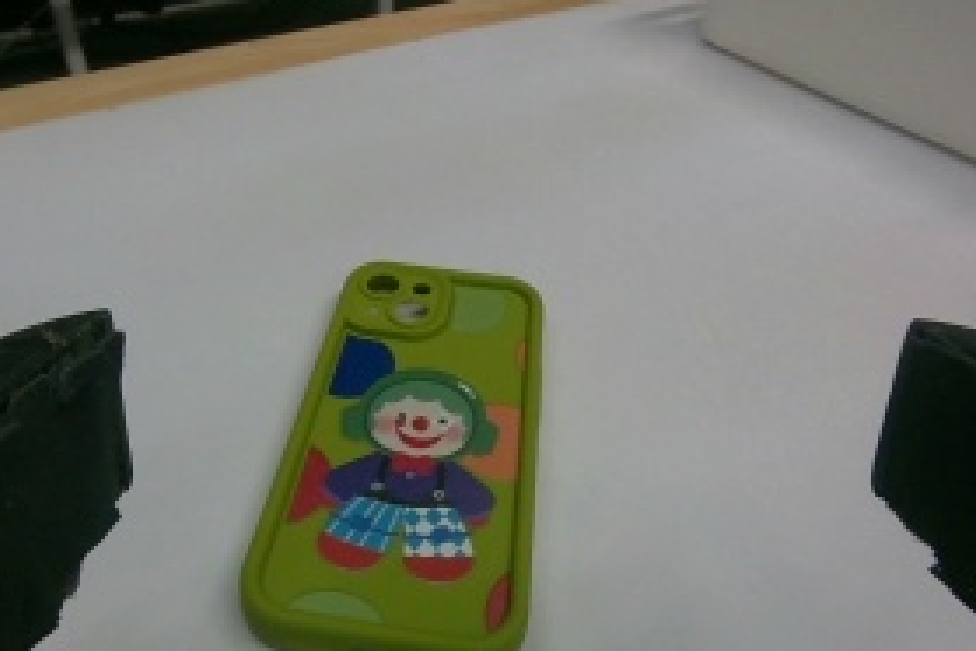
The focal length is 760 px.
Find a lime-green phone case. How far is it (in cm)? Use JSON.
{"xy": [386, 579], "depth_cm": 19.8}
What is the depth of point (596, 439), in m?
0.251
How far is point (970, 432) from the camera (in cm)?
6.4
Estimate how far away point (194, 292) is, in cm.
29.9
